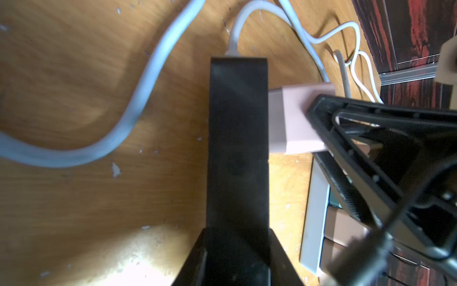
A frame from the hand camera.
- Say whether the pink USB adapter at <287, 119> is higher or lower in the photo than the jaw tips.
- higher
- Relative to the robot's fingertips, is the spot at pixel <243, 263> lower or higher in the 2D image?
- lower
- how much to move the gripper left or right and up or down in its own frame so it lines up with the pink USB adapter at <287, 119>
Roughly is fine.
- right by 0.04m, up by 0.05m
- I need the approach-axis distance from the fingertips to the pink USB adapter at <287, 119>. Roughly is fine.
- 0.04m
